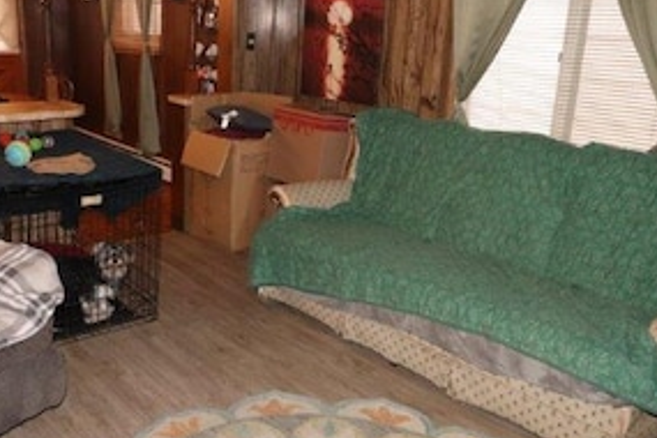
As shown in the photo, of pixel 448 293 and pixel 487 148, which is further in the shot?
pixel 487 148

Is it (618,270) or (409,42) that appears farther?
(409,42)

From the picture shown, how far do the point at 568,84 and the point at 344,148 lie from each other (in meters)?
1.33

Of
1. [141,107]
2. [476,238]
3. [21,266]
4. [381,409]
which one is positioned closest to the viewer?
[21,266]

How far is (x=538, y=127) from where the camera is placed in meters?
3.94

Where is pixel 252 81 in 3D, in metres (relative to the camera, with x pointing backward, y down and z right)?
(-5.26, -1.07, -0.62)

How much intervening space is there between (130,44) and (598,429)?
581 cm

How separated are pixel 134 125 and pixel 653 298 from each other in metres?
5.48

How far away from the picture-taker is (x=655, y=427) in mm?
2823

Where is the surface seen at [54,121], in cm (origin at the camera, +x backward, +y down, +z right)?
(-417, -63, -178)

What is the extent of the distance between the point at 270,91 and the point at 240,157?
1.00 m

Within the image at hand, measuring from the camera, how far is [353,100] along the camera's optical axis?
477cm

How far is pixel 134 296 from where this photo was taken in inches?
148

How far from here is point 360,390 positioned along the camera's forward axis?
10.0ft

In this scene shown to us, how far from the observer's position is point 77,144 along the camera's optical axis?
3.77 meters

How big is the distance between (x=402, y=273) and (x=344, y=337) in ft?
1.90

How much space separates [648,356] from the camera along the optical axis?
2537mm

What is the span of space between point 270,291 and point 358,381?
2.93ft

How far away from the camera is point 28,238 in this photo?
3910mm

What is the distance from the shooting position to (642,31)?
11.0 ft

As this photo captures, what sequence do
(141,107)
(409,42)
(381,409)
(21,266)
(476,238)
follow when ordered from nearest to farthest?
(21,266)
(381,409)
(476,238)
(409,42)
(141,107)

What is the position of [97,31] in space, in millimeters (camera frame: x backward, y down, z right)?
(-7323, -2110, -2609)

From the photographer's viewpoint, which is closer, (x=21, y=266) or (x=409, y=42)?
(x=21, y=266)
